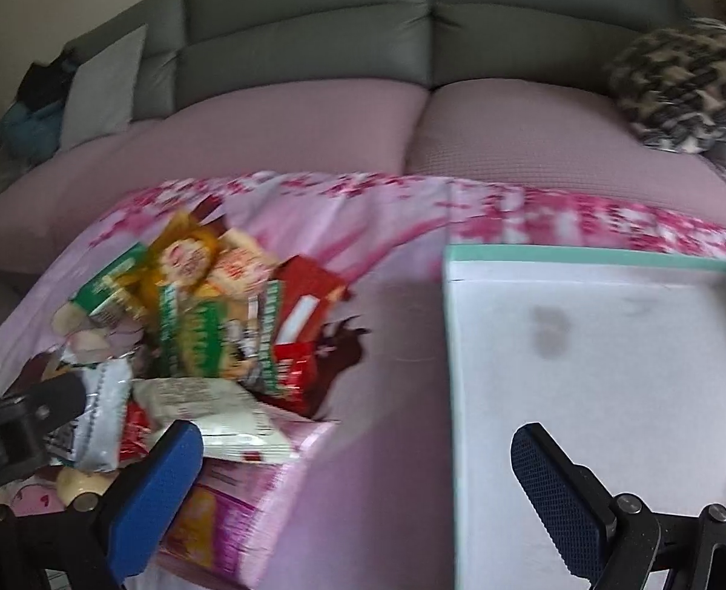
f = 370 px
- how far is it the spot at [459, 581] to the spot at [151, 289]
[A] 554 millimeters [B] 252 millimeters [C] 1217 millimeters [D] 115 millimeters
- B
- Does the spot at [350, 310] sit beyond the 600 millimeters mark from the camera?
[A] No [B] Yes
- A
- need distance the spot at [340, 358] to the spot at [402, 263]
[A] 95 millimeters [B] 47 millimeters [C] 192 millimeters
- A
